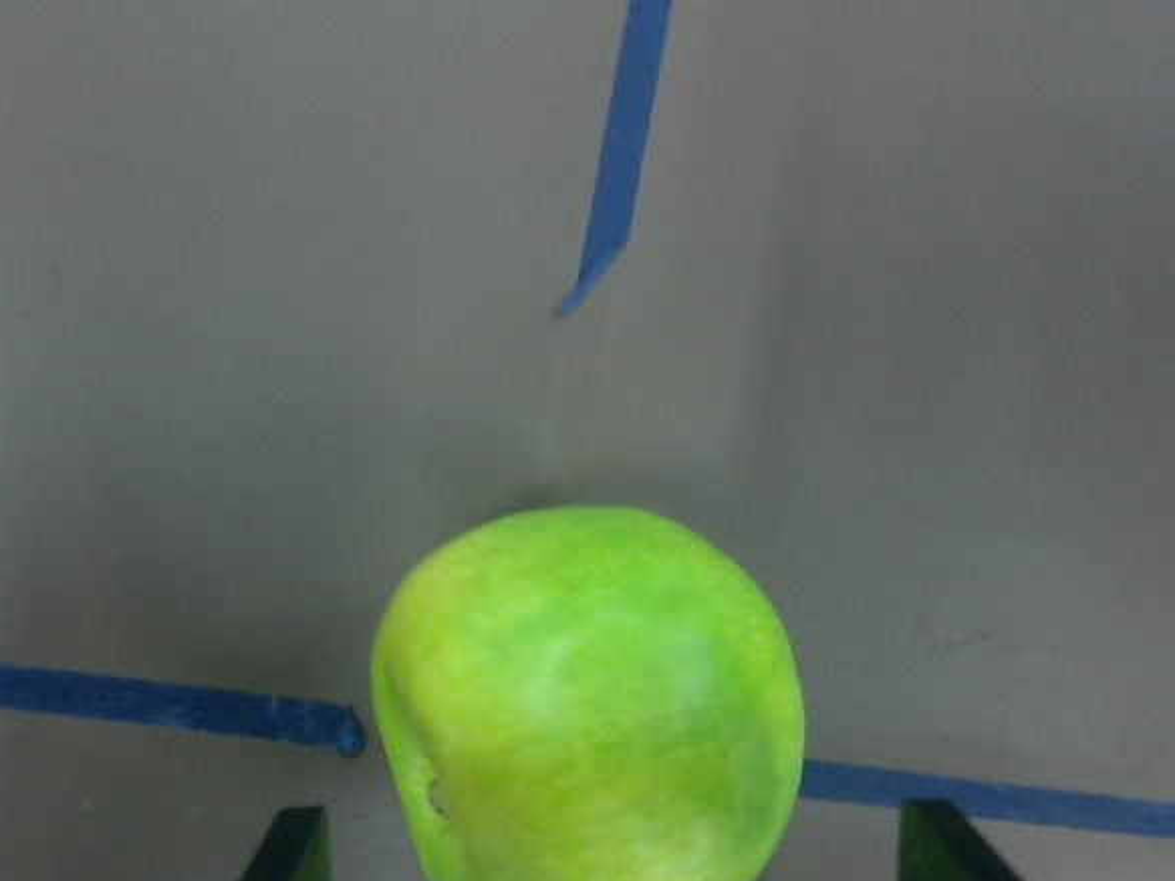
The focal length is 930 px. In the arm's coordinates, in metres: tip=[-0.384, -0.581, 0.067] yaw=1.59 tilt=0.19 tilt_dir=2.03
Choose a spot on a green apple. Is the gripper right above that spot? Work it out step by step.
Green apple: at (591, 704)
Where the gripper would land: (608, 822)
Error right in the image ~ -0.005 m
Error up in the image ~ 0.022 m
Image right, in the arm's axes = (cos(yaw), sin(yaw)) = (cos(1.59), sin(1.59)) = (-0.019, 1.000)
Image up, in the arm's axes = (-sin(yaw), cos(yaw)) = (-1.000, -0.019)
Move = error right * image right + error up * image up = -0.005 * (-0.019, 1.000) + 0.022 * (-1.000, -0.019) = (-0.022, -0.005) m
Target = tip + move = (-0.384, -0.581) + (-0.022, -0.005) = (-0.406, -0.586) m
Length of the move = sqrt((-0.022)**2 + (-0.005)**2) = 0.023 m
Lined up (within 0.02 m)? 0.023 >= 0.02, so no
